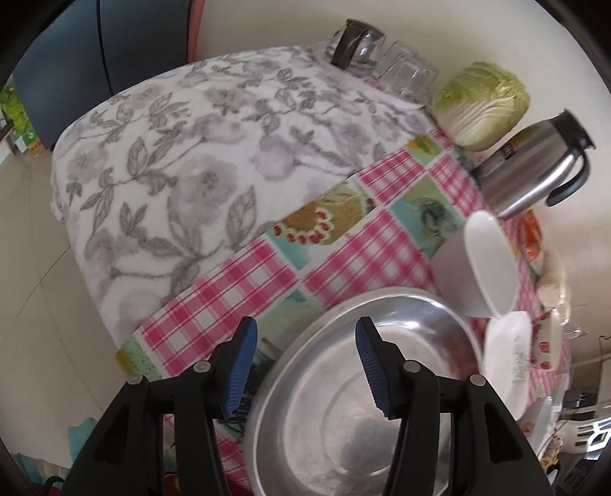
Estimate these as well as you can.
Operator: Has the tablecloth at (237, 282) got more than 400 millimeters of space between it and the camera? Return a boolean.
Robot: False
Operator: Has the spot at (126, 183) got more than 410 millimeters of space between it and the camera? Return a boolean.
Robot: False
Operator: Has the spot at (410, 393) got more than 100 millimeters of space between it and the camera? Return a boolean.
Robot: False
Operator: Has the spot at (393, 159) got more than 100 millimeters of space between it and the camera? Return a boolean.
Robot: True
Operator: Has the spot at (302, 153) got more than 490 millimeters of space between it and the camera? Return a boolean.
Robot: False
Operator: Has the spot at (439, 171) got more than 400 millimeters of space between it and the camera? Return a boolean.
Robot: False
